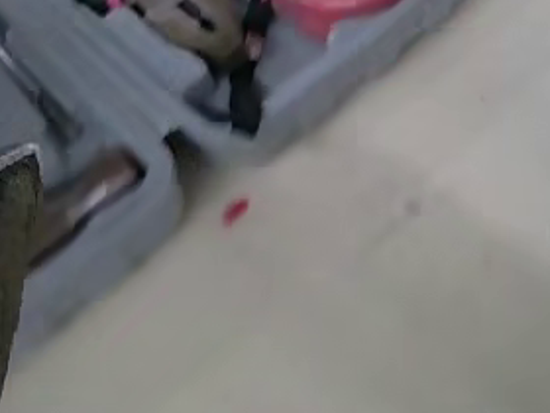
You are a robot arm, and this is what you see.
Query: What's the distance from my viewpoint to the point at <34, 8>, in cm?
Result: The camera is 27.0 cm from the point at <34, 8>.
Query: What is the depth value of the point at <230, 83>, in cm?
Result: The depth is 23.6 cm.
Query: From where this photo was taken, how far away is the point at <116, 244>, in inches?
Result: The depth is 8.3 in.
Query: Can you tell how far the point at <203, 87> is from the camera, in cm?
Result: It's roughly 23.4 cm from the lens.
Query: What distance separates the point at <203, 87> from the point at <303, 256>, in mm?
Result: Roughly 63 mm.
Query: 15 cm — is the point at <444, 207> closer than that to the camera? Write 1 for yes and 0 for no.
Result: 0
